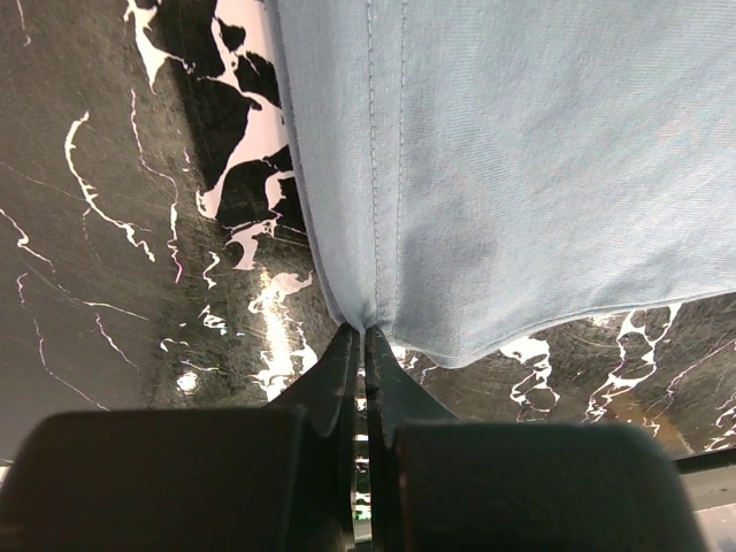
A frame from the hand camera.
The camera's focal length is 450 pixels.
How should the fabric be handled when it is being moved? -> Grip it firmly and lift it gently.
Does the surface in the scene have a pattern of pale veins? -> Yes, it does.
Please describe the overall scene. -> A light blue-grey piece of fabric with stitched seams lies over a dark, glossy, marble-patterned surface. Two dark gripper fingers reach in from the bottom of the view and meet at the lower edge of the fabric. Bright reflections are visible on the surface.
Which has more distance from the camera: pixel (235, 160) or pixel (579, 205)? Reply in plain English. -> Out of pixel (579, 205) and pixel (235, 160), the one further from the camera is pixel (579, 205).
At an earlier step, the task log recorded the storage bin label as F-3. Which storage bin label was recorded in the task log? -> F-3
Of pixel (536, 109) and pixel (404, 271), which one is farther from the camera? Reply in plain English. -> Comparing pixel (404, 271) with pixel (536, 109), the object at greater depth is pixel (404, 271).
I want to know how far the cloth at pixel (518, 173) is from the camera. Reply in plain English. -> The camera depth at the cloth at pixel (518, 173) is 11.6cm.
